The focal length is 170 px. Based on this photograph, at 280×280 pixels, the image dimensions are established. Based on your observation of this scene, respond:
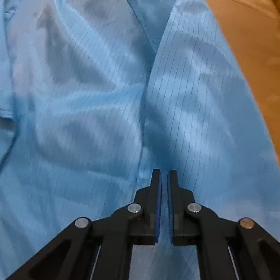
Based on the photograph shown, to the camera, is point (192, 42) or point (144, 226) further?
point (192, 42)

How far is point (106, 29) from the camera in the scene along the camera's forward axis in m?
0.160

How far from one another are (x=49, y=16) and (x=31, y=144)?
0.531 feet

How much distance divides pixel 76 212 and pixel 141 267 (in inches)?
3.06

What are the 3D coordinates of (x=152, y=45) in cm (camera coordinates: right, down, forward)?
(1.0, -9.7, 15.7)

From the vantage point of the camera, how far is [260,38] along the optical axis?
0.548ft

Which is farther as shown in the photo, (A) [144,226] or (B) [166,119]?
(B) [166,119]

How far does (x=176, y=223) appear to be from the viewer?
7.3cm

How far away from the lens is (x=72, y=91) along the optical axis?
0.154m

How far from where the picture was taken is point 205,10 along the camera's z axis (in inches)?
5.82

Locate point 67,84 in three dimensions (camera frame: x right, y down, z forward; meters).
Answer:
(-0.075, -0.054, 0.155)

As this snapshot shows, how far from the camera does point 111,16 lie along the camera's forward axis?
160mm

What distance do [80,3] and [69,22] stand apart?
3.7cm

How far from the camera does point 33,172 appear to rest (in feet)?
0.484

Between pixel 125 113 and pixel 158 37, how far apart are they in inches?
3.61

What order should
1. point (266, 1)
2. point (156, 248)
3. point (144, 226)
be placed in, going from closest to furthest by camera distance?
point (144, 226) → point (156, 248) → point (266, 1)

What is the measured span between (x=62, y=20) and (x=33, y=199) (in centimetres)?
20.1

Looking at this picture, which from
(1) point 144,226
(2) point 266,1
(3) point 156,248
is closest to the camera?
(1) point 144,226

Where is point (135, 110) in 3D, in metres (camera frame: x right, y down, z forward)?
(-0.004, -0.025, 0.146)

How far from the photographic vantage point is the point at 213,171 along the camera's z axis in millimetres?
133

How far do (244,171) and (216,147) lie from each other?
4.3 cm

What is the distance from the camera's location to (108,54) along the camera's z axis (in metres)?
0.155
